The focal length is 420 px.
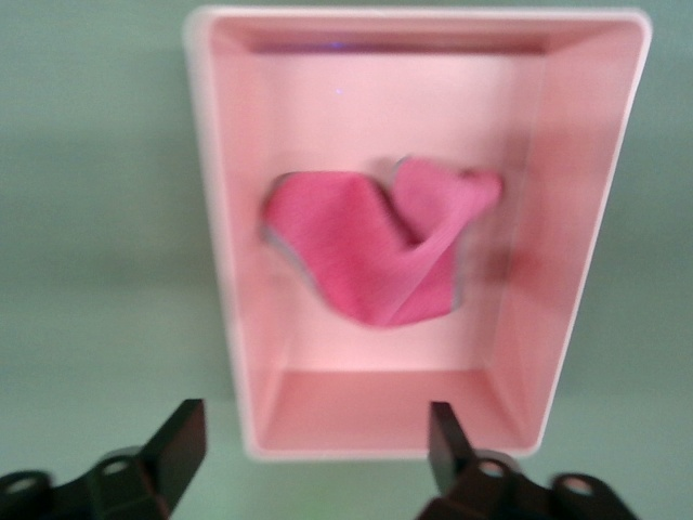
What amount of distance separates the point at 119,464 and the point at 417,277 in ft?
0.92

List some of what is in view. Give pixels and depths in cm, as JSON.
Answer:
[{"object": "bin", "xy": [260, 336], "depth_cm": 35.8}, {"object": "cloth", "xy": [379, 254], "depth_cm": 35.2}]

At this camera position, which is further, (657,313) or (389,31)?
(657,313)

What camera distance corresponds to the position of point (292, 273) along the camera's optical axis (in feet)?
1.26

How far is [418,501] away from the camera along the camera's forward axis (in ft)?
1.70

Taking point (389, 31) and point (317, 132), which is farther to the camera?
point (317, 132)

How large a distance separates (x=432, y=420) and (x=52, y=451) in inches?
20.35

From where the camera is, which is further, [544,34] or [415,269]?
[415,269]

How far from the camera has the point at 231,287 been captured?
11.06 inches

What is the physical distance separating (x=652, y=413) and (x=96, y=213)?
1.972ft

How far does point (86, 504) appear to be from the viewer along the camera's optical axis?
0.326 feet

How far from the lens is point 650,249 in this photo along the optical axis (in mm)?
380

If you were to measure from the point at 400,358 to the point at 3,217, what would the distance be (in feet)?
1.25

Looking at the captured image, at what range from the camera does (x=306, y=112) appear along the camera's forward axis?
0.33 metres

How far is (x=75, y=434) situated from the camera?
46.1cm

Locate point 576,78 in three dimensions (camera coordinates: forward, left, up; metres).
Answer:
(0.277, -0.152, 0.122)

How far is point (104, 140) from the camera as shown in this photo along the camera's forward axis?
33.2 cm

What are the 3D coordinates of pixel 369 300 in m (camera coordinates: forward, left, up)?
(0.376, -0.018, -0.035)
